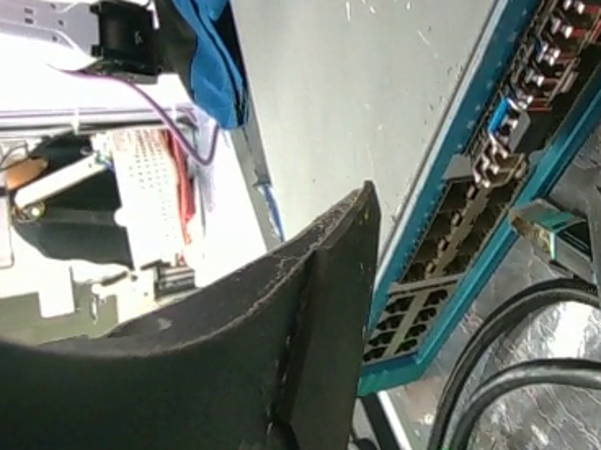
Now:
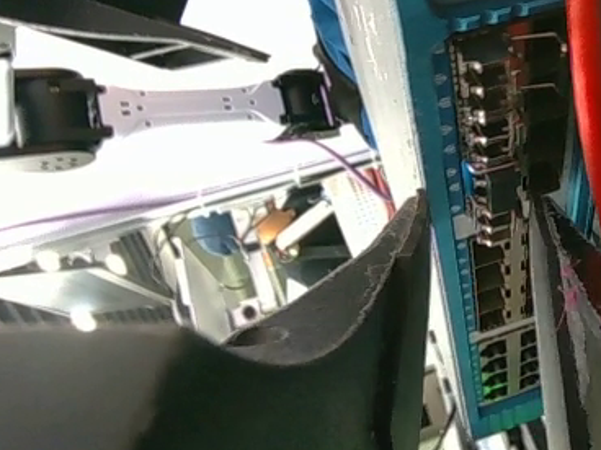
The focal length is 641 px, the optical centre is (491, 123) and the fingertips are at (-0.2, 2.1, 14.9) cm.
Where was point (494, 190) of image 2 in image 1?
[527, 129]
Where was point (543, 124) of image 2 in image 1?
[580, 80]
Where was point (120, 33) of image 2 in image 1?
out of view
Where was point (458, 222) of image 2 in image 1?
[453, 161]
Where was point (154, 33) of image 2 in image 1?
out of view
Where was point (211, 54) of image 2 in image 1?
out of view
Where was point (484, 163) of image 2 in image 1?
[526, 102]
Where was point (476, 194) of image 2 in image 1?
[498, 133]
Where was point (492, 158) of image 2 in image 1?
[534, 99]
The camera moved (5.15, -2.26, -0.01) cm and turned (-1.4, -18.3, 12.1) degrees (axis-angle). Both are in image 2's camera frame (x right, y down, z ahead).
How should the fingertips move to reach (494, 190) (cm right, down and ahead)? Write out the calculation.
Match in image 1: (527, 129)
Lens distortion: small
Corrected for the turn = (527, 129) rotated by (1.4, 18.3, -12.1) degrees = (741, 82)
Disparity in x = 741 - 494 = 247 px
Pixels from centre = 741 - 491 = 250 px
Depth = (focal length × move right - pixels from centre × move ahead) / disparity = (641 × 5.15 - 250 × (-0.01)) / 247 = (3301.15 - (-2.5)) / 247 = 3303.65 / 247 = 13.4 cm
Right of the camera = (x - centre x) × depth / focal length = (494 - 491) × 13.4 / 641 = 0.1 cm
Down from the camera = (y - centre y) × depth / focal length = (190 - 123) × 13.4 / 641 = 1.4 cm
From the fingertips = (right, down, depth) - fingertips = (0.1, 1.4, 13.4) - (-0.2, 2.1, 14.9) = (0.3, -0.7, -1.5) cm
Between the fingers? maybe
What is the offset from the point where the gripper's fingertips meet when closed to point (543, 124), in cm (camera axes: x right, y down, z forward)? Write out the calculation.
Match in image 1: (580, 80)
Lens distortion: small
Corrected for the turn = (580, 80) rotated by (1.4, 18.3, -12.1) degrees = (791, 16)
Disparity in x = 791 - 543 = 248 px
Pixels from centre = 791 - 491 = 300 px
Depth = (focal length × move right - pixels from centre × move ahead) / disparity = (641 × 5.15 - 300 × (-0.01)) / 248 = (3301.15 - (-3)) / 248 = 3304.15 / 248 = 13.3 cm
Right of the camera = (x - centre x) × depth / focal length = (543 - 491) × 13.3 / 641 = 1.1 cm
Down from the camera = (y - centre y) × depth / focal length = (124 - 123) × 13.3 / 641 = 0.0 cm
From the fingertips = (right, down, depth) - fingertips = (1.1, 0.0, 13.3) - (-0.2, 2.1, 14.9) = (1.3, -2.1, -1.6) cm
Between the fingers? no
